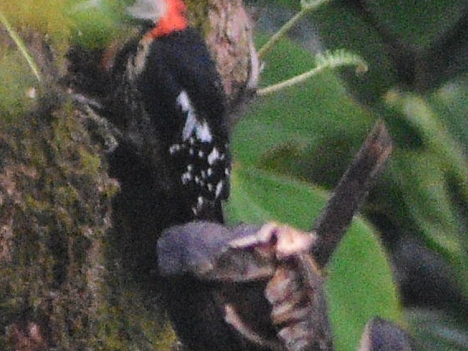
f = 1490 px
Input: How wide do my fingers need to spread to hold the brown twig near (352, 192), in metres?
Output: 0.014 metres
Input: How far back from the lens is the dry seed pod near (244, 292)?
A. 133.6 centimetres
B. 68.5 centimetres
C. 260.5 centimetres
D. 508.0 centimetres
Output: B
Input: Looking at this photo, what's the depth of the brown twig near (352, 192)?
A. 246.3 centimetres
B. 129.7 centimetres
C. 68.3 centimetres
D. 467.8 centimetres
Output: C
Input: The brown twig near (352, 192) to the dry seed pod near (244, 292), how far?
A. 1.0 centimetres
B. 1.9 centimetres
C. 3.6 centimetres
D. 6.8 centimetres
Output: D
